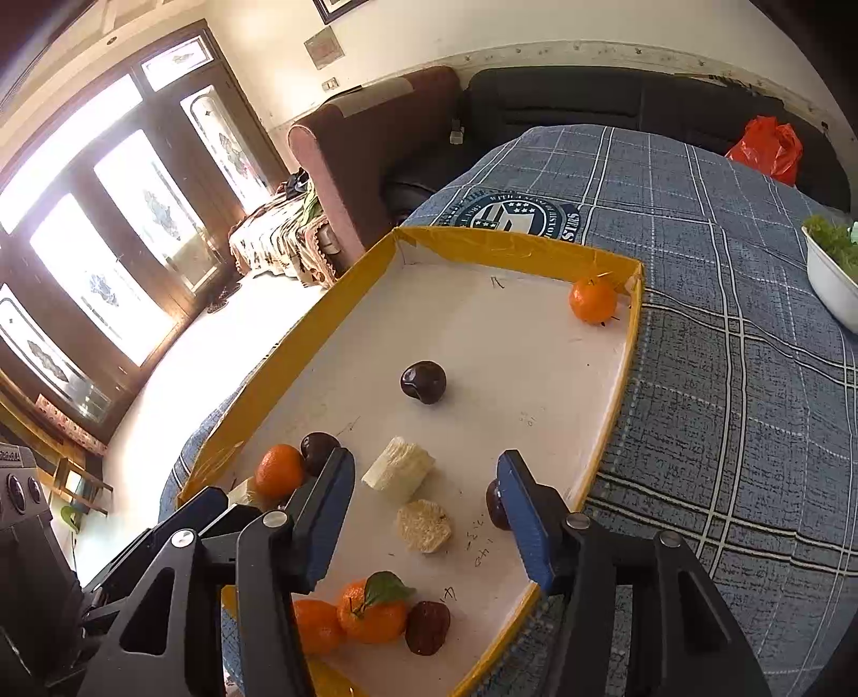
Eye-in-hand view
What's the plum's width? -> 1.2 in
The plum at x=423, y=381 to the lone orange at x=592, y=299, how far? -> 5.1 in
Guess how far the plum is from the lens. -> 8.2 in
